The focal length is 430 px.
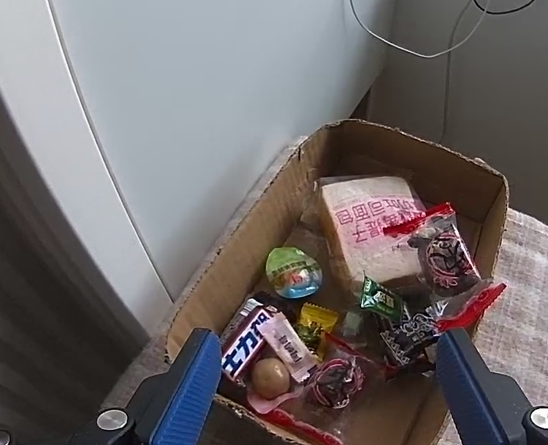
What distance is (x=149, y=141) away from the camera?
256mm

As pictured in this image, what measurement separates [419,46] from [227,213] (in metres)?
0.518

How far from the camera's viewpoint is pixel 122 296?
0.874 ft

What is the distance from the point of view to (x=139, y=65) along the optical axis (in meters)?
0.220

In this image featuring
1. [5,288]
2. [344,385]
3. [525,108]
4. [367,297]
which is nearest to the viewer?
[344,385]

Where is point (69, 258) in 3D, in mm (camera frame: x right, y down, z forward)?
(-121, 20, 229)

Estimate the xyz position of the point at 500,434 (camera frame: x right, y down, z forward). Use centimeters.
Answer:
(4.1, 4.1, 6.4)

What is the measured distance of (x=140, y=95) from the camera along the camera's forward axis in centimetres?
23.1

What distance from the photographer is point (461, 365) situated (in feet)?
0.292

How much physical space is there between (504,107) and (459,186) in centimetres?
44.7

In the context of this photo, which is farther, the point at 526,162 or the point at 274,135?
the point at 526,162

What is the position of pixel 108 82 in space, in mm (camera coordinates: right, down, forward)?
(-89, -73, 204)

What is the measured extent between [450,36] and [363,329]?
1.869 feet

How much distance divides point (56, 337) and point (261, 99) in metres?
0.312

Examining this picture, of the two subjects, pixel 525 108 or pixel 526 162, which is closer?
pixel 525 108

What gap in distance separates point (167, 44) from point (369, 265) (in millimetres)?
196

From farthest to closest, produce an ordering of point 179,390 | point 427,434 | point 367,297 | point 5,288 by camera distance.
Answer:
point 5,288 → point 367,297 → point 427,434 → point 179,390

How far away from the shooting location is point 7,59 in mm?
137

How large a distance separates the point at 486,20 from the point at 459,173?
421 mm

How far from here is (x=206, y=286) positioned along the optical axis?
277mm

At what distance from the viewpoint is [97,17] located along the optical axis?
17.7 cm

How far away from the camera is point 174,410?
83 mm
